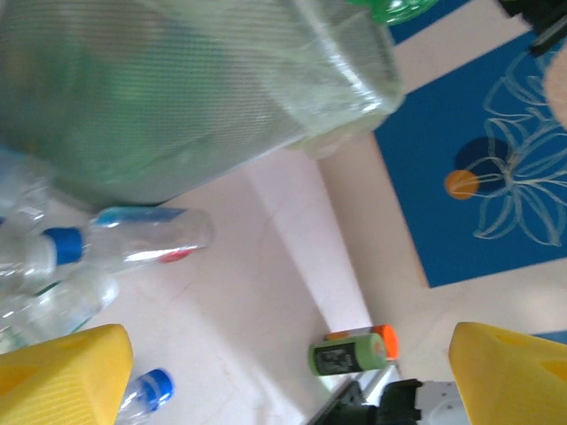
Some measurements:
Which is safer from a crop that removes the bottom part of the photo, the green bottle @ x=359, y=353 or the cap @ x=67, y=238? Answer: the cap
Placing cropped thumbnails of the cap @ x=67, y=238 and the green bottle @ x=359, y=353 side by side in their original left-to-right order, which would be at the left end, the cap @ x=67, y=238 or the green bottle @ x=359, y=353? Answer: the cap
Does reaching the green bottle @ x=359, y=353 with the camera take a longer move than reaching the cap @ x=67, y=238? Answer: yes
Turn this photo 90° to the right: does the green bottle @ x=359, y=353 end up above or below the cap @ x=67, y=238? Answer: below
